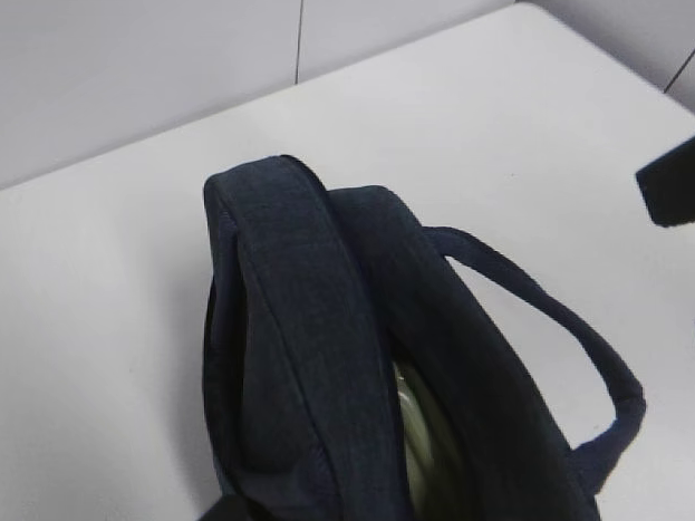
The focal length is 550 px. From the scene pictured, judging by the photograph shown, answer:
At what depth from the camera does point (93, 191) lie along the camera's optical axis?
0.48 m

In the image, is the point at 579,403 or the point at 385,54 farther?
the point at 385,54

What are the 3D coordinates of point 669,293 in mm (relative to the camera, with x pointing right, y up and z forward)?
(292, -30, 504)

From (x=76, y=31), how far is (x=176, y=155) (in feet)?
0.44

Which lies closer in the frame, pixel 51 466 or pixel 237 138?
pixel 51 466

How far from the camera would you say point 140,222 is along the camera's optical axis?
47.4cm

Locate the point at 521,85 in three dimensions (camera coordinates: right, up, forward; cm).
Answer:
(19.7, 19.9, 62.1)

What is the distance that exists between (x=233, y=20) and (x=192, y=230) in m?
0.19

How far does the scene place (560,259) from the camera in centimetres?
51.4

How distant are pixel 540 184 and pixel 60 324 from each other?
0.45 m

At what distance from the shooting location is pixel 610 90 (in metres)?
0.63

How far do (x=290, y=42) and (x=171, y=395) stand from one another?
1.169ft

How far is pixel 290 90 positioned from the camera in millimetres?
574

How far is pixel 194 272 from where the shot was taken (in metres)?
0.46

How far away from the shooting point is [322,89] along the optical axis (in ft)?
1.91

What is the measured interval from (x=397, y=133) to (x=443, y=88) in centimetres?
8.7

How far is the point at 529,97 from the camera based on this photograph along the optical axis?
61.3 centimetres

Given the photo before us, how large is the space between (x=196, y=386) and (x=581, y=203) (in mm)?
401

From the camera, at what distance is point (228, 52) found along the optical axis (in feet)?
1.68

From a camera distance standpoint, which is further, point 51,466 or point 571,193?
point 571,193

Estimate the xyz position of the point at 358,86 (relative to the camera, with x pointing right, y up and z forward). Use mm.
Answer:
(12, 189, 593)
